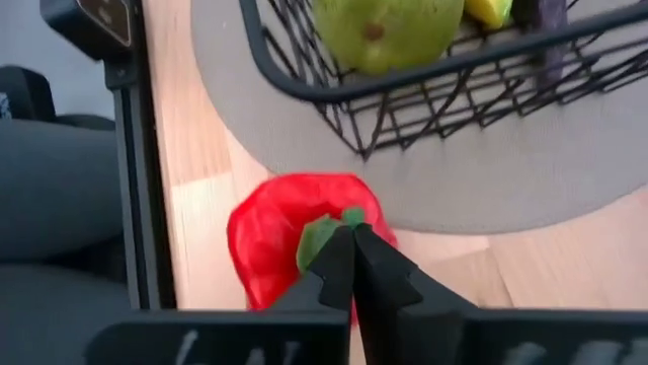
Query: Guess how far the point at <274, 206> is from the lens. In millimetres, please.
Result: ~126 mm.
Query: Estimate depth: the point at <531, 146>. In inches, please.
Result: ~8 in.
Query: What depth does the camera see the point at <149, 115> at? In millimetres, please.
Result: ~237 mm.
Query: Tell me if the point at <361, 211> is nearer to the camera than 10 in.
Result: Yes.
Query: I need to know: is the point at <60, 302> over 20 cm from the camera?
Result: Yes.
